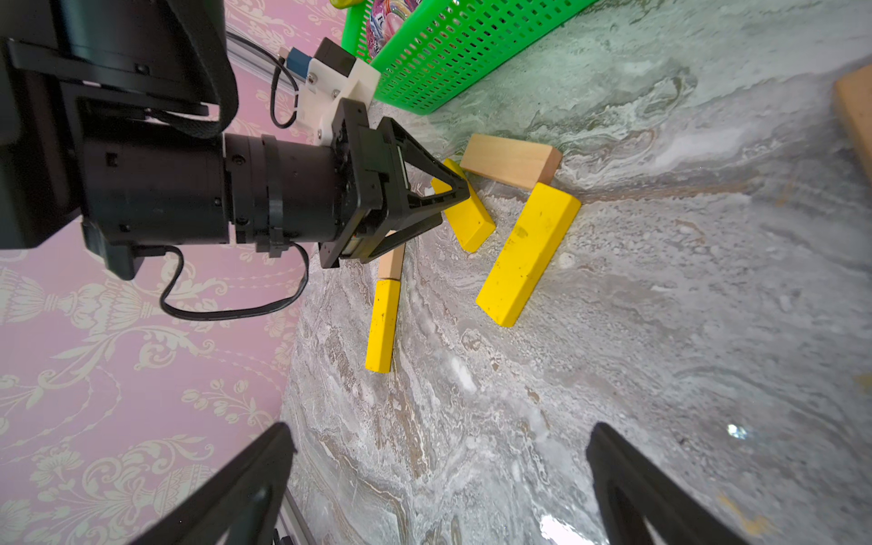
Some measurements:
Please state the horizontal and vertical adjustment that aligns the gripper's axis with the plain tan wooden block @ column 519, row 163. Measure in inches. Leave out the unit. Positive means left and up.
(-2.3, +2.0)
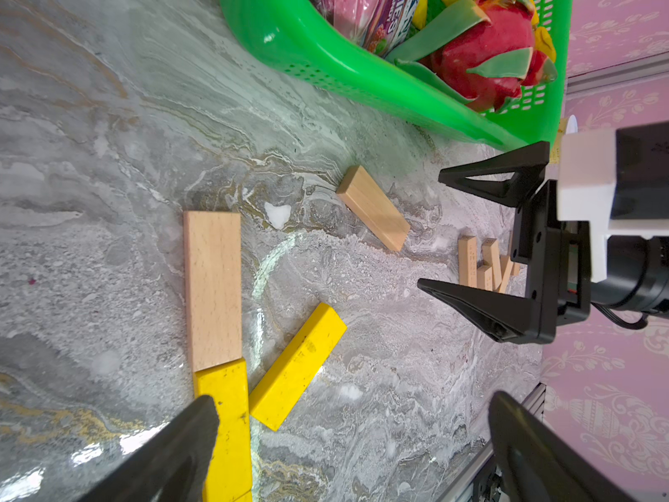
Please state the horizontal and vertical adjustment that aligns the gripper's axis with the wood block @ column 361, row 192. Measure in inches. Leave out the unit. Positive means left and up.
(-0.3, +0.7)
